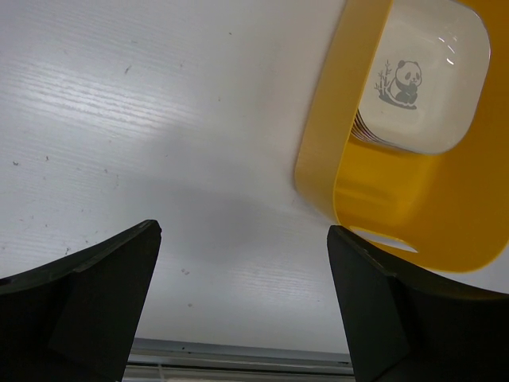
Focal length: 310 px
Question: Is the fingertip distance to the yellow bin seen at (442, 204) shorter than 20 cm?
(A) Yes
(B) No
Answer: B

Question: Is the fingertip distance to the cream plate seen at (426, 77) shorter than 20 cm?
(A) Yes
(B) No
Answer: B

